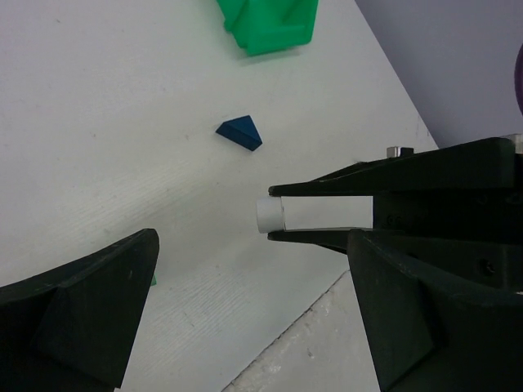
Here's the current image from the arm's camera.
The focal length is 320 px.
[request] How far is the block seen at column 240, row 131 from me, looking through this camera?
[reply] Looks like 0.39 m.
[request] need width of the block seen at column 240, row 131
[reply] It measures about 0.05 m.
